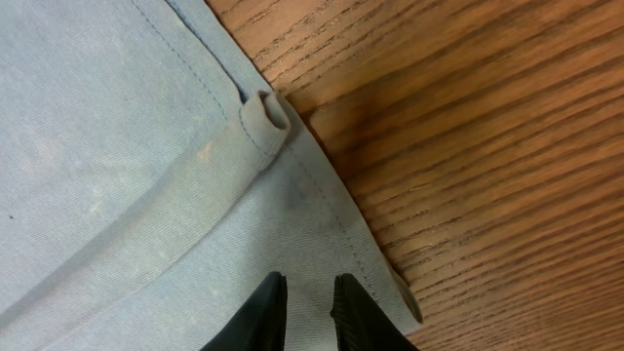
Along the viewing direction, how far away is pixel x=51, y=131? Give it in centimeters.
12.6cm
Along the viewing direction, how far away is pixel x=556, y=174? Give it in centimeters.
11.0cm
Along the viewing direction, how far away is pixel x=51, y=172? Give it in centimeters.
13.1cm
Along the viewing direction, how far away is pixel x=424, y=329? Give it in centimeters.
13.4cm
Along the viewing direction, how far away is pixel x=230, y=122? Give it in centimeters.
11.6cm
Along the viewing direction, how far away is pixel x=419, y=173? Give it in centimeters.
11.5cm
